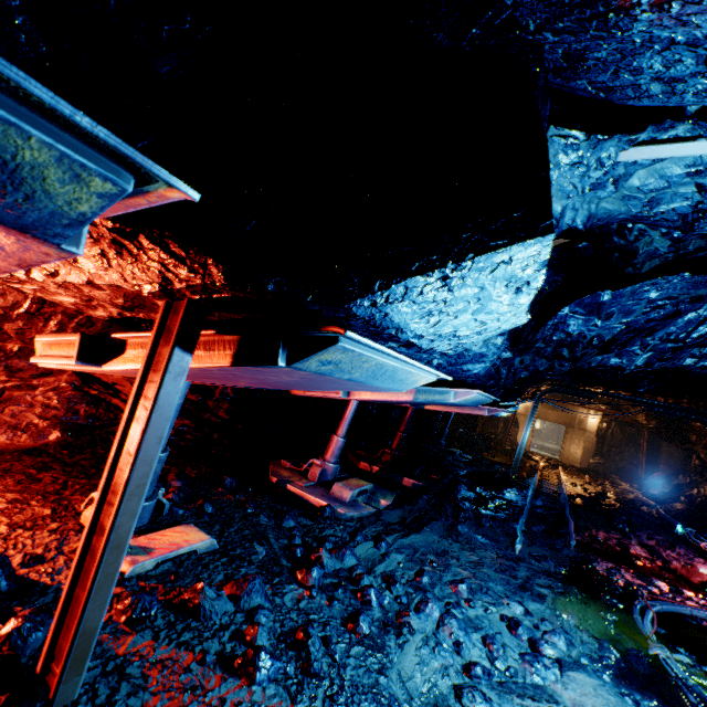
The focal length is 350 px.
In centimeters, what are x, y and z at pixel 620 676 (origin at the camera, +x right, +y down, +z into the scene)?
(248, 301, 329)

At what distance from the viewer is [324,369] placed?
188cm

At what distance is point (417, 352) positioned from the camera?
244 cm

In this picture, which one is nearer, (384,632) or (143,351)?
(143,351)

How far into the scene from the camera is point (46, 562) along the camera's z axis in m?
2.50

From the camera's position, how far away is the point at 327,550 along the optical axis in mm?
4035

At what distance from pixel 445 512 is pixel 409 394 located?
3.15m

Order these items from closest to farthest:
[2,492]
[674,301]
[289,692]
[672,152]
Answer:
1. [672,152]
2. [289,692]
3. [2,492]
4. [674,301]

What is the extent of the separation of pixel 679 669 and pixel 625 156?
5.00m

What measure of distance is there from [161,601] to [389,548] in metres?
2.84

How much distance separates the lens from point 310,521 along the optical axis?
466 centimetres

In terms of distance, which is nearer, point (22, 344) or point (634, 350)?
point (22, 344)

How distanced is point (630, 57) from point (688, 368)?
5.77m

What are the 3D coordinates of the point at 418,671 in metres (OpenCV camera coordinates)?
(0.49, 2.41, 2.69)

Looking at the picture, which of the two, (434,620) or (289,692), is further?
(434,620)

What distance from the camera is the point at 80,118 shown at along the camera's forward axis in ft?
2.18

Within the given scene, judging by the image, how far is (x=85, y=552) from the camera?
1.74 m

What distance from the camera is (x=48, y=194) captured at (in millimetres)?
810

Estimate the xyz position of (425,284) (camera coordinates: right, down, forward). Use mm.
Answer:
(334, -319, 1634)

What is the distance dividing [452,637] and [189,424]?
187 inches

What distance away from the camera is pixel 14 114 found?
66cm

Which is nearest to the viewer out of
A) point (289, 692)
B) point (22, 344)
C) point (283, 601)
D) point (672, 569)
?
point (289, 692)

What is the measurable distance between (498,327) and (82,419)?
528cm
